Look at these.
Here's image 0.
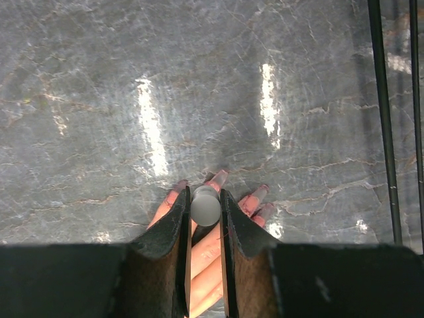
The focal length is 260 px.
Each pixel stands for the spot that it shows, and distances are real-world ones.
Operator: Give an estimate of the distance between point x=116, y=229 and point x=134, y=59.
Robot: 14.2 cm
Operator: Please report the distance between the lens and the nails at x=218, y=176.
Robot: 18.6 cm
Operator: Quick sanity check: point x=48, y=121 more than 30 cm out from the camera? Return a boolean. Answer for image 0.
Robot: false
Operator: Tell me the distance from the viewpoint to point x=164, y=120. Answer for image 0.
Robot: 17.8 cm
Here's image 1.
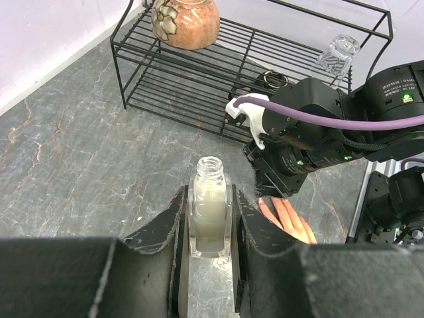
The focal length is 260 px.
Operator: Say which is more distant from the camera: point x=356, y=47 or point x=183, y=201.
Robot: point x=356, y=47
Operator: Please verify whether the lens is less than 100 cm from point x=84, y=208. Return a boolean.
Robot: true
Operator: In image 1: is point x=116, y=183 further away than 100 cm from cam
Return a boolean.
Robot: false
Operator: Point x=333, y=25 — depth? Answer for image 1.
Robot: 59.0 cm
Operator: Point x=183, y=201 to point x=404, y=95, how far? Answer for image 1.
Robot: 22.8 cm
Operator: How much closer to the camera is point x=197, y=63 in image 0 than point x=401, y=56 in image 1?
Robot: 40.8 cm
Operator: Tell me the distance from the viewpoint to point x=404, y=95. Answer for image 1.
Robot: 23.2 cm
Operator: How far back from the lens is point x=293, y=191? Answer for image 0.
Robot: 19.2 cm
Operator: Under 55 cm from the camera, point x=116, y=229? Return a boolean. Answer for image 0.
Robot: true
